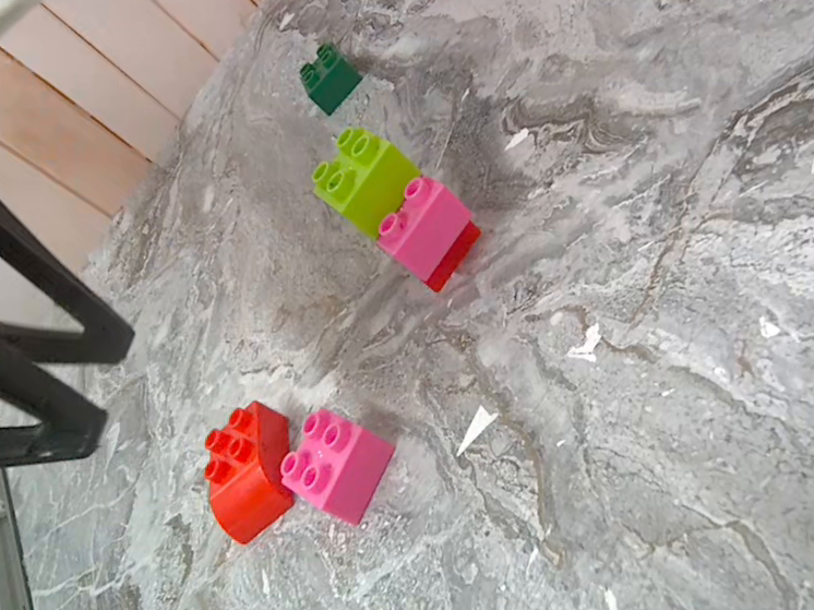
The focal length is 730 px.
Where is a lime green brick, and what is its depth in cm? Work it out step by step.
Pixel: (366, 177)
Endpoints: (338, 210), (391, 144)
Apparent size = √((391 − 338)² + (210 − 144)²) = 85 px
True size ≈ 3.1 cm
Depth = focal length × true size / apparent size = 730 × 3.1 / 85 = 26.6 cm
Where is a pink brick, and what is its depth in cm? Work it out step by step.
Pixel: (336, 468)
Endpoints: (300, 447), (377, 487)
Apparent size = √((377 − 300)² + (487 − 447)²) = 87 px
True size ≈ 3.5 cm
Depth = focal length × true size / apparent size = 730 × 3.5 / 87 = 29.4 cm
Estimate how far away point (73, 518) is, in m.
0.448
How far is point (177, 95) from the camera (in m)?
0.706
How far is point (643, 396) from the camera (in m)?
0.229
